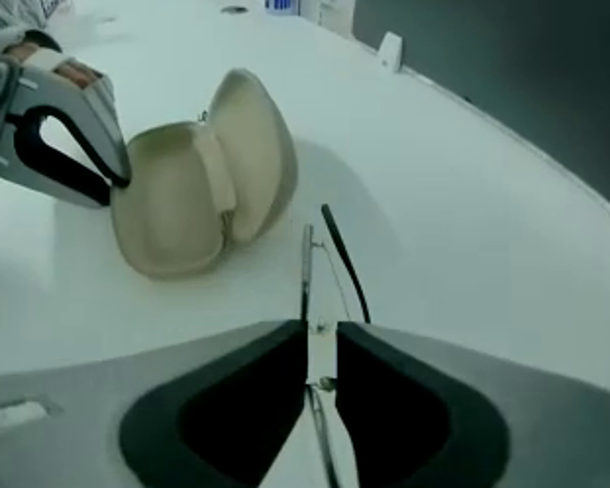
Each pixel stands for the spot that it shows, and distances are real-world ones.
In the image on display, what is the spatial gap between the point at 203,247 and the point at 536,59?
0.41 meters

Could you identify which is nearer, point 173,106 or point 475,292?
point 475,292

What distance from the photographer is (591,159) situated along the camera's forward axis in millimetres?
253

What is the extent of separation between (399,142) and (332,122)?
8.5cm

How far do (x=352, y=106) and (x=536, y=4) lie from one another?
0.26 m

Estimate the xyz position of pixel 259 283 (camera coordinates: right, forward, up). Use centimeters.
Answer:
(-3.5, 23.3, -3.1)

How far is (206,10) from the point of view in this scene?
22.36 inches

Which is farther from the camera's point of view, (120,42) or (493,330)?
(120,42)

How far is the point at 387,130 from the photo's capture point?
13.02 inches

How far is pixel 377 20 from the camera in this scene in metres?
0.38

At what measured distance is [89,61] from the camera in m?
0.41

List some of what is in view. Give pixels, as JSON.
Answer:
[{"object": "glasses", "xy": [338, 238]}]

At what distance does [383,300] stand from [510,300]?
0.11m

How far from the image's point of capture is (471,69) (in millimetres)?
315

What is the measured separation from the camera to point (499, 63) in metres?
0.28

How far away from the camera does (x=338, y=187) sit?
28.3 cm

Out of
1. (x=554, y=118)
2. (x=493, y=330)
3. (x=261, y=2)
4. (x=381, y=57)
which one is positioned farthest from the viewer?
(x=261, y=2)

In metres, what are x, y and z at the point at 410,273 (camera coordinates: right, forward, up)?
(0.086, 0.238, -0.026)
